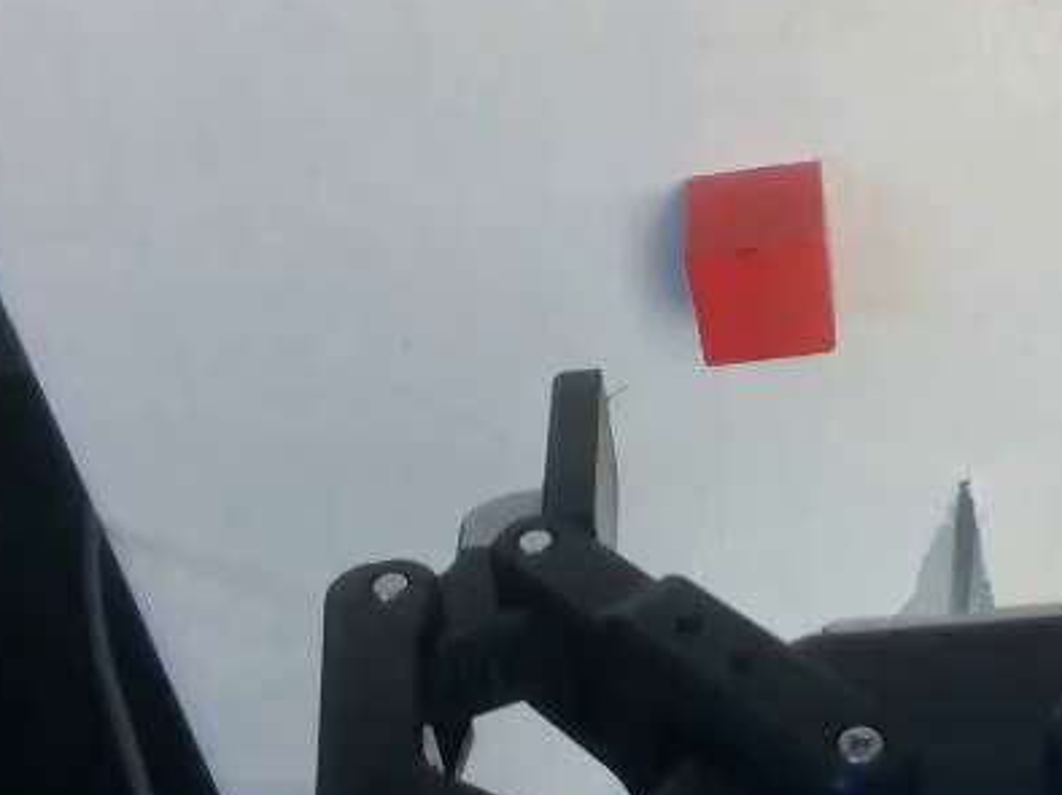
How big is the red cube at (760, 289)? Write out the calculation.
True size: about 6.6 cm
Edge pixels: (748, 171), (767, 356)
Apparent size = sqrt((767 - 748)^2 + (356 - 171)^2) = 186 px
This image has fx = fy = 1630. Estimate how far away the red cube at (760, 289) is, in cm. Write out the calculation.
Distance = focal length * true size / apparent size = 1630 * 6.6 / 186 = 57.8 cm
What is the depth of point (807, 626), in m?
0.766
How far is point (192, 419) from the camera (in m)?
0.689
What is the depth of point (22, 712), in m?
1.456
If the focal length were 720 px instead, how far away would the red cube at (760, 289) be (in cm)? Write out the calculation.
Distance = focal length * true size / apparent size = 720 * 6.6 / 186 = 25.5 cm
